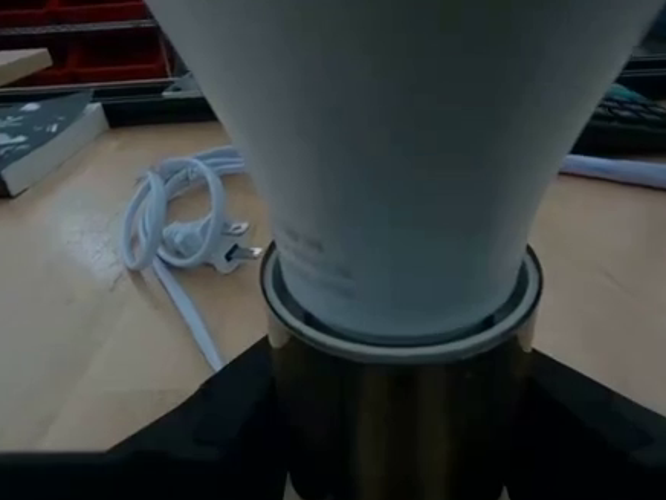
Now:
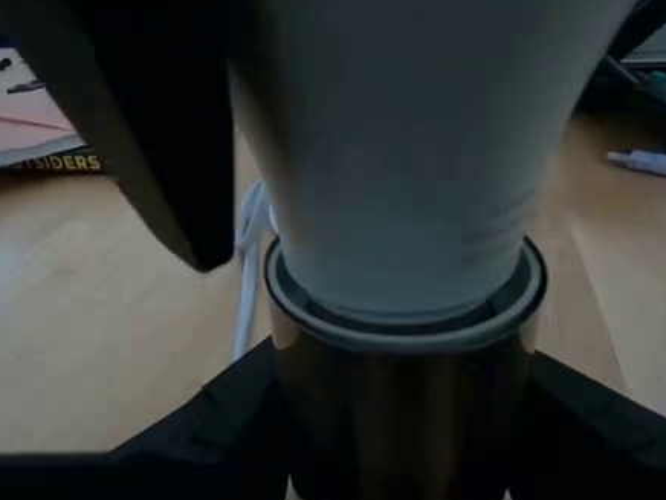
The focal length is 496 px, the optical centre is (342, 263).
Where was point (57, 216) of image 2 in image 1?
out of view
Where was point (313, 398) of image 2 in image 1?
on the gripper
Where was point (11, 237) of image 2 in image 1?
out of view
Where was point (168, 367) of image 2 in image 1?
[17, 403]
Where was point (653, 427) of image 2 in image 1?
on the gripper
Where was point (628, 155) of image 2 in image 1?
hidden
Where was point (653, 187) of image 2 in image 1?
hidden
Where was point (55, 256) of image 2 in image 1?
out of view
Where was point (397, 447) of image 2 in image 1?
on the gripper
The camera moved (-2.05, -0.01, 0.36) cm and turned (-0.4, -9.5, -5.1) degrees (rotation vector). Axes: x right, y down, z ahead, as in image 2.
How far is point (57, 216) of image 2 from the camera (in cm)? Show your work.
Match in image 1: out of view, so can't triangulate
Depth ≈ 27.2 cm
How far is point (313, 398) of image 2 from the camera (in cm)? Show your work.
Match in image 1: it moves with the camera, so can't triangulate
Depth ≈ 7.3 cm
